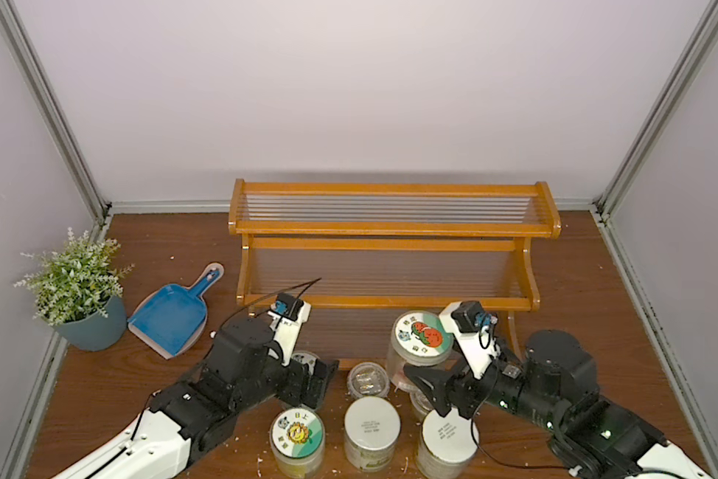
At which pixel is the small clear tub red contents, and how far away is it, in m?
(366, 378), 0.893 m
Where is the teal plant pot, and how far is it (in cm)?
(99, 331), 91.5 cm
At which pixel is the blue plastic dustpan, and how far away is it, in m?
(170, 318), 1.048 m
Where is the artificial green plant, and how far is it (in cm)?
(75, 280), 89.0 cm
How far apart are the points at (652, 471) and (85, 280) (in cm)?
83.5
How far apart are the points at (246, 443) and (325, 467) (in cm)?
13.8
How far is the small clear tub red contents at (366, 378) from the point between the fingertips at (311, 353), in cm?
12.6
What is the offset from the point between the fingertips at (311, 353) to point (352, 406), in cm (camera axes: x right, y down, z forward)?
6.4, 8.1, 0.1
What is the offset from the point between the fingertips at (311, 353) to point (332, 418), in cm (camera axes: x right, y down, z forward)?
3.2, 9.9, 0.1
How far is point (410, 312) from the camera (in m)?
0.76
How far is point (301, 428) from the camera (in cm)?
81.1
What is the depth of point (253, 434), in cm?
90.0
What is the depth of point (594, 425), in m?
0.57
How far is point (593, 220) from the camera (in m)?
1.22
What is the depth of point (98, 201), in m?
1.25
